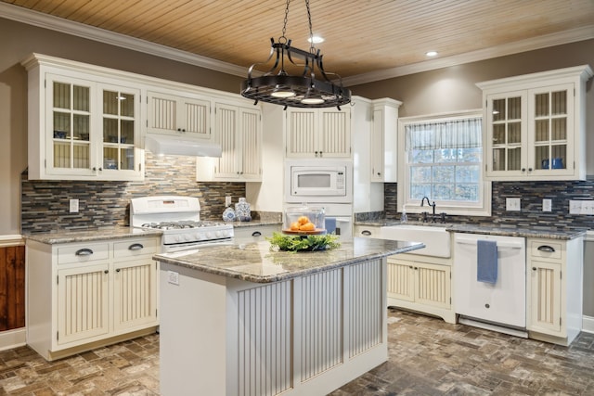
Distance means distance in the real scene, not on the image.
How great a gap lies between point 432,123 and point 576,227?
1.86m

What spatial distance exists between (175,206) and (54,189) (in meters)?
1.18

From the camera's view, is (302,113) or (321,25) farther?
(302,113)

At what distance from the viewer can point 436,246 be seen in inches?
172

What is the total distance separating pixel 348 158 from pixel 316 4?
191cm

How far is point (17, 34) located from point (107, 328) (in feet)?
8.46

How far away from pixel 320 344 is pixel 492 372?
4.48ft

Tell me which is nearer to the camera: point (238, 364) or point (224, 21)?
point (238, 364)

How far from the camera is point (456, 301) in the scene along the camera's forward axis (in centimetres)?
428

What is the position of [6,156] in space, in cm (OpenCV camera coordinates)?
(-242, -35, 366)

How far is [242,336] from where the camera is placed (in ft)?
7.70

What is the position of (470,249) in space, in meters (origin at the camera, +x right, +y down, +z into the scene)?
(1.64, 0.48, 4.16)

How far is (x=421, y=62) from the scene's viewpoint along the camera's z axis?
16.7 feet

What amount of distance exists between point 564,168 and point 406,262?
1.73m

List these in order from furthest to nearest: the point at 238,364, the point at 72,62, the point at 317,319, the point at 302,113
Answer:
the point at 302,113 → the point at 72,62 → the point at 317,319 → the point at 238,364

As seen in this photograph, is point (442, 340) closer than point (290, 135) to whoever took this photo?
Yes

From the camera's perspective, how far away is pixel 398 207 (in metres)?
5.39

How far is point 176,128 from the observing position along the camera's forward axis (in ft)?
14.5

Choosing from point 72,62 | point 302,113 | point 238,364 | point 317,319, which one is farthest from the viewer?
point 302,113

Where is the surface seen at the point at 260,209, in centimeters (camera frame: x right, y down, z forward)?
(-45, 14, 535)

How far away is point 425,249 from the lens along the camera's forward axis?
4.47 meters

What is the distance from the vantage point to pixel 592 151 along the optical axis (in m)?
4.06

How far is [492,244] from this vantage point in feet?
13.0
